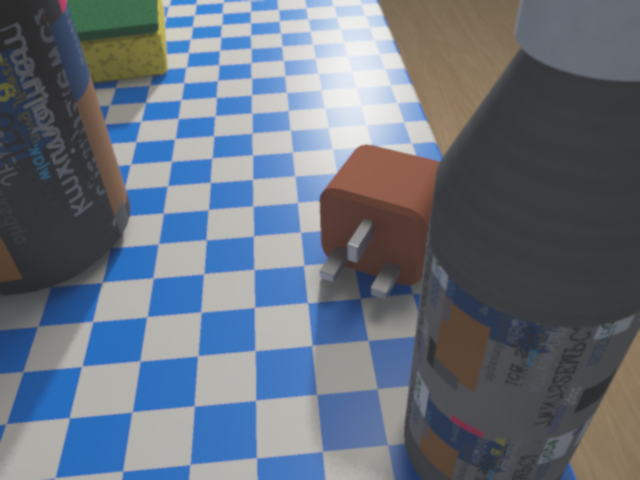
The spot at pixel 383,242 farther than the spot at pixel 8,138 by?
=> 32 mm
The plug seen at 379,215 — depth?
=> 227 mm
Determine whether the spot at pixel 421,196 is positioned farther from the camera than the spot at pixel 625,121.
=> Yes
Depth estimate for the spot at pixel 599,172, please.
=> 102 mm
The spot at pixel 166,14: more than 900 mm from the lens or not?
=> No
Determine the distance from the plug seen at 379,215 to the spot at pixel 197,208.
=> 102 mm
